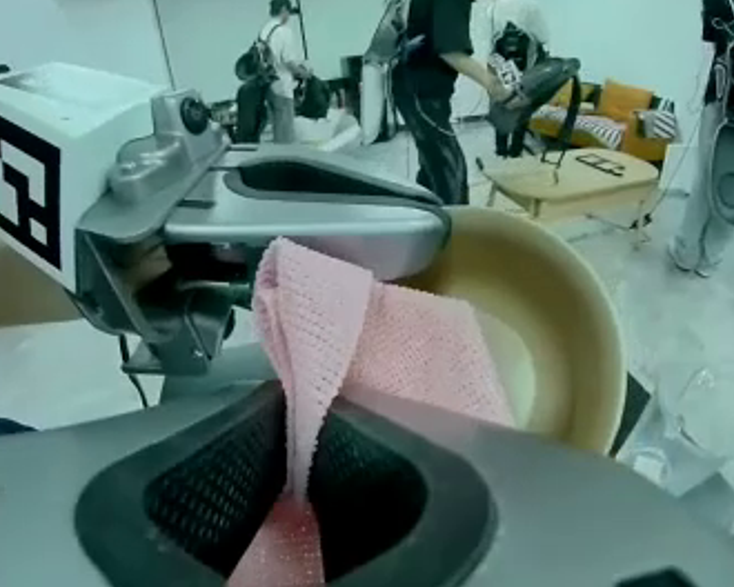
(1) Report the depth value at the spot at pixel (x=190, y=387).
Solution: 0.342 m
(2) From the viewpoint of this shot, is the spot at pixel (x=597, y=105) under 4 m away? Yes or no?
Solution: yes
